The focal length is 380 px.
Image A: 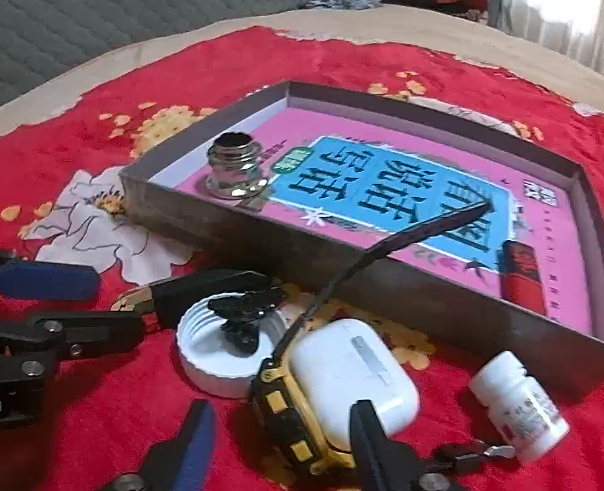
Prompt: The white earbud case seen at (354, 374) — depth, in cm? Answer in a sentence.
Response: Measured from the camera, the white earbud case seen at (354, 374) is 14.7 centimeters away.

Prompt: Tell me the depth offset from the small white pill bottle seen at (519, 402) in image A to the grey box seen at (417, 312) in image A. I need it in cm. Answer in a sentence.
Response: From the camera, the grey box seen at (417, 312) in image A is more distant than the small white pill bottle seen at (519, 402) in image A by 4.6 centimeters.

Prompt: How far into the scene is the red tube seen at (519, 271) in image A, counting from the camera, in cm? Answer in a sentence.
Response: The distance between the lens and the red tube seen at (519, 271) in image A is 18.9 centimeters.

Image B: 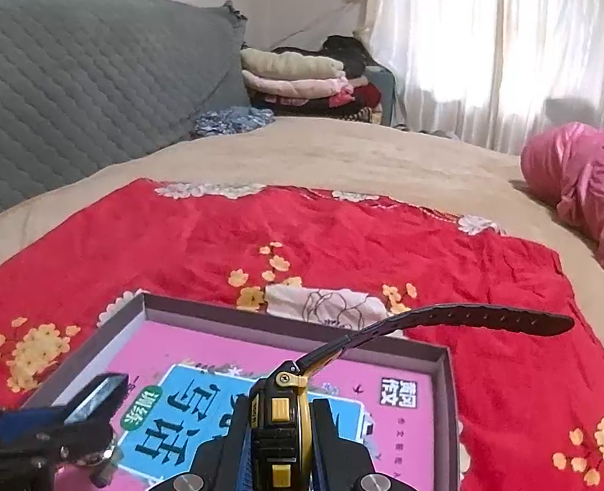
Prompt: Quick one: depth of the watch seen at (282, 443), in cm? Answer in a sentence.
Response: The camera's distance to the watch seen at (282, 443) comes out to 8.7 centimeters.

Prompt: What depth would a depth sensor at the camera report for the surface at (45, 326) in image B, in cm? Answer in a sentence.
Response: The estimated depth of the surface at (45, 326) in image B from the camera is 33.4 centimeters.

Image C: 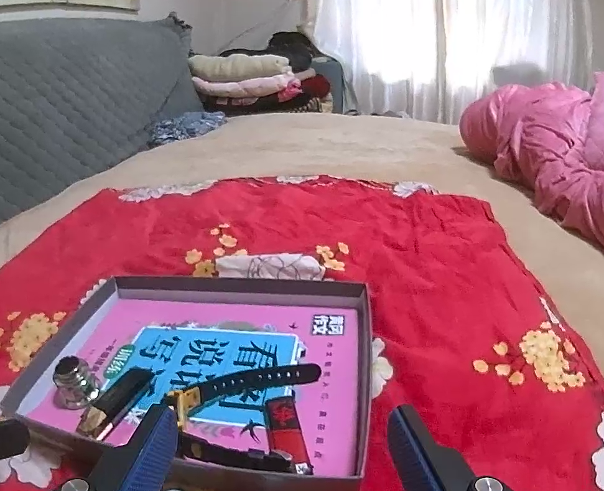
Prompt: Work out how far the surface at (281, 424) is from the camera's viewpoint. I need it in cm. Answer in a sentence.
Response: The surface at (281, 424) has a depth from the camera of 25.1 centimeters.

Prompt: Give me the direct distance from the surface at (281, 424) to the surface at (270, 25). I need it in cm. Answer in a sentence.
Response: The actual distance between the surface at (281, 424) and the surface at (270, 25) is close to 293.0 centimeters.

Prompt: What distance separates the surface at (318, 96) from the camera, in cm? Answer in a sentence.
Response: Relative to the camera, the surface at (318, 96) sits at a depth of 221.8 centimeters.

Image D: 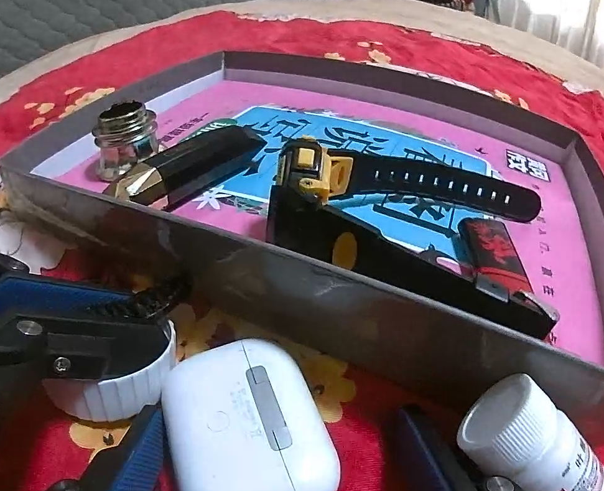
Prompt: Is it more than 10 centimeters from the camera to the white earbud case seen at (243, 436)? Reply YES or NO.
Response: NO

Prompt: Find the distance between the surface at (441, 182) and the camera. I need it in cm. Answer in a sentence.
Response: The camera is separated from the surface at (441, 182) by 16.8 centimeters.

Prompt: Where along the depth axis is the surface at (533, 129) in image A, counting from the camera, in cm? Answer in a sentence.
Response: The distance from the camera to the surface at (533, 129) in image A is 39.1 centimeters.

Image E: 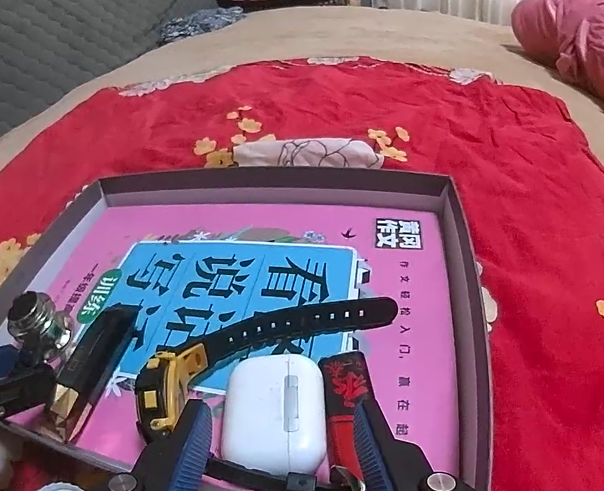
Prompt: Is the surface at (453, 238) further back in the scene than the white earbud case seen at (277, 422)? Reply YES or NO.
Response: YES

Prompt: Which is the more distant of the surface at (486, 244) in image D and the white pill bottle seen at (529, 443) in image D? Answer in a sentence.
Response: Of the two, the surface at (486, 244) in image D and the white pill bottle seen at (529, 443) in image D, the farther is the surface at (486, 244) in image D.

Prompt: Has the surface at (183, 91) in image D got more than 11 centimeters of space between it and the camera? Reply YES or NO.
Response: YES

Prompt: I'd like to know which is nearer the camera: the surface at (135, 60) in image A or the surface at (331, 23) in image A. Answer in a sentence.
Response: From the camera's viewpoint, the closer of the surface at (135, 60) in image A and the surface at (331, 23) in image A is the surface at (135, 60) in image A.

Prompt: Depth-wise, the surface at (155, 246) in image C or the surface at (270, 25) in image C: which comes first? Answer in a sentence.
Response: Between the surface at (270, 25) in image C and the surface at (155, 246) in image C, the nearer to the camera turns out to be the surface at (155, 246) in image C.

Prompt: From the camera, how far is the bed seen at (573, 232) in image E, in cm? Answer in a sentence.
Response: The bed seen at (573, 232) in image E sits 25.9 centimeters from the camera.

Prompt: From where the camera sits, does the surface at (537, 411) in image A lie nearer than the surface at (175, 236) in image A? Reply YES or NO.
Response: YES

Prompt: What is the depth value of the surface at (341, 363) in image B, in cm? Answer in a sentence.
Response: Looking through the camera, the surface at (341, 363) in image B is about 32.4 centimeters away.

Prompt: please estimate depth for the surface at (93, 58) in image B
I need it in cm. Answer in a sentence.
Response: The estimated depth of the surface at (93, 58) in image B from the camera is 87.9 centimeters.

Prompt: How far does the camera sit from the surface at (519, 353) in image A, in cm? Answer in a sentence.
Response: The camera sees the surface at (519, 353) in image A at a depth of 15.4 centimeters.

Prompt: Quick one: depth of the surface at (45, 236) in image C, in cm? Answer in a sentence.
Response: The surface at (45, 236) in image C is at a depth of 60.4 centimeters.

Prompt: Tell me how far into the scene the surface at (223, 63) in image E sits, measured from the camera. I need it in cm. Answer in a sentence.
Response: Looking through the camera, the surface at (223, 63) in image E is about 69.8 centimeters away.

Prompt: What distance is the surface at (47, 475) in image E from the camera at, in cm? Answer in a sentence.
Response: The depth of the surface at (47, 475) in image E is 14.6 centimeters.

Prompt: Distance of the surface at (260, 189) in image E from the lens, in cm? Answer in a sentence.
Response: The camera is separated from the surface at (260, 189) in image E by 29.7 centimeters.

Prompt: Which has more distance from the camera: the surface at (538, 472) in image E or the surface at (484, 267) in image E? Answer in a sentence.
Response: For the surface at (484, 267) in image E versus the surface at (538, 472) in image E, the deeper object is the surface at (484, 267) in image E.

